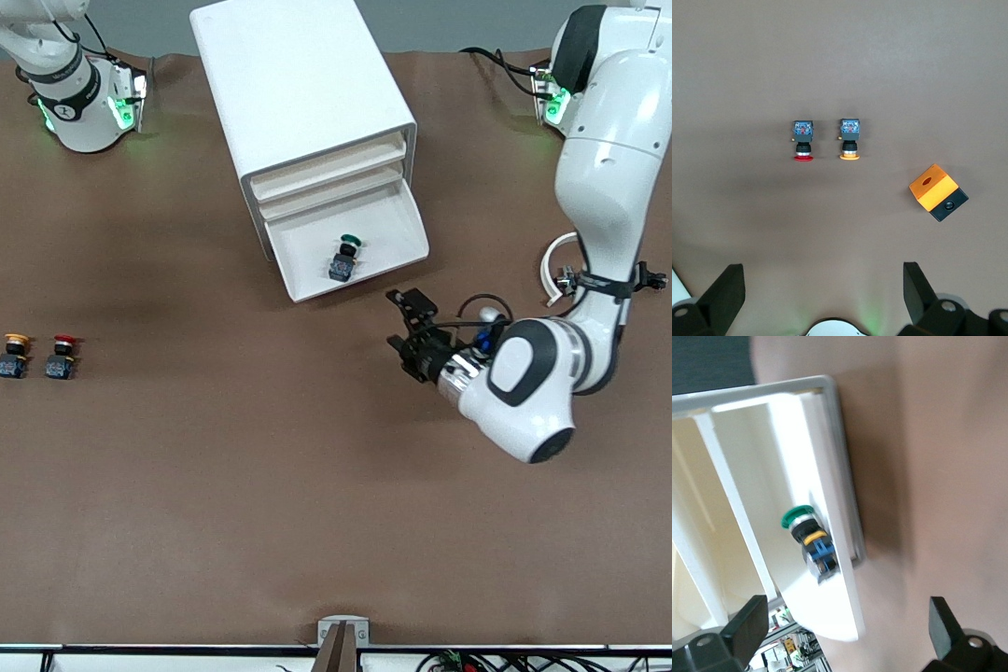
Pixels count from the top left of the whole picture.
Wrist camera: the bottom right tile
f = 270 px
(1) Are the gripper fingertips closer than 13 centimetres to the button at x=811, y=536?
1: No 2: Yes
Solution: 1
